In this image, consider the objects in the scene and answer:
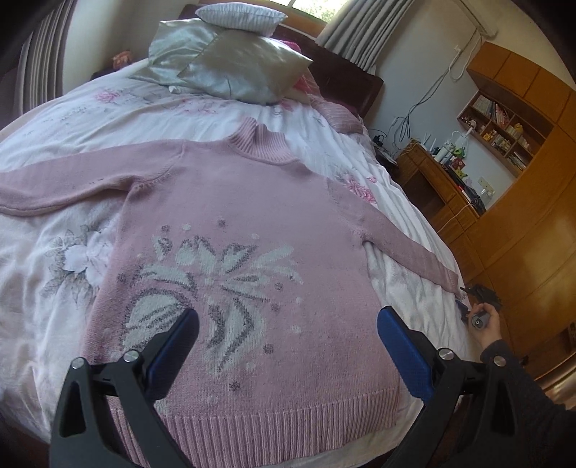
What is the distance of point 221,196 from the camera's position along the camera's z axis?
1.178ft

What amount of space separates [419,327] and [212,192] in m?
0.49

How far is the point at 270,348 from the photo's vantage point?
249 millimetres

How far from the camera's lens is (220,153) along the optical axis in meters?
0.42

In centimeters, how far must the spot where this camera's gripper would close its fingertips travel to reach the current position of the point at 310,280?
21.1

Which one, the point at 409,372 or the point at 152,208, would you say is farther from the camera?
the point at 152,208

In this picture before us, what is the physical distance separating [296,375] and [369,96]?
2085 mm

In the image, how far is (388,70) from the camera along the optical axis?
1395 millimetres

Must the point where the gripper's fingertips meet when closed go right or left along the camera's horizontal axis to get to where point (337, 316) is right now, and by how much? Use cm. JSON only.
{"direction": "right", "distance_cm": 7.6}

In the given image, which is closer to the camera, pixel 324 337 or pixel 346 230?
pixel 324 337

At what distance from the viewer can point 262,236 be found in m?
0.35

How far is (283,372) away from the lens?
0.780 ft

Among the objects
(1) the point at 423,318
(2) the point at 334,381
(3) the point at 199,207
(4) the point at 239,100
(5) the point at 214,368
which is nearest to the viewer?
(5) the point at 214,368

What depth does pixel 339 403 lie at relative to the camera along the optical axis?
0.24 metres

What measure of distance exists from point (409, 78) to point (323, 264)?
225.0cm

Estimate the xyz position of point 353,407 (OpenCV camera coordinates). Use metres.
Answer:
(0.091, 0.225, 0.235)

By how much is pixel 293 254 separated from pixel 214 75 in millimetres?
793

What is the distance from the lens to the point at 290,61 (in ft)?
2.41

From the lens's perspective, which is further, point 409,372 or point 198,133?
point 198,133

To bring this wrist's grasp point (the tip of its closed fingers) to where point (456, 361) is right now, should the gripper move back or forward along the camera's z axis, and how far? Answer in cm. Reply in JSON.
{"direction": "back", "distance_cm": 7.2}

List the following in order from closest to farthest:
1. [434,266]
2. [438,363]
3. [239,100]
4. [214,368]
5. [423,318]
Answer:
[438,363] → [214,368] → [423,318] → [434,266] → [239,100]

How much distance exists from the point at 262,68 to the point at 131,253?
0.88 m

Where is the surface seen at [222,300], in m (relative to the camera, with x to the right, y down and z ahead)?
(-0.080, 0.068, 0.259)

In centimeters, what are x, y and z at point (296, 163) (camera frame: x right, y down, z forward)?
(2.1, -19.5, 50.4)

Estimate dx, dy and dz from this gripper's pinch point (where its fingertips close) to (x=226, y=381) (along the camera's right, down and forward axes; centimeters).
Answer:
(-6.8, 11.6, 7.3)

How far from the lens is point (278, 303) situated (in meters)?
0.29

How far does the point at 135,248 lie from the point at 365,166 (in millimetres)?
836
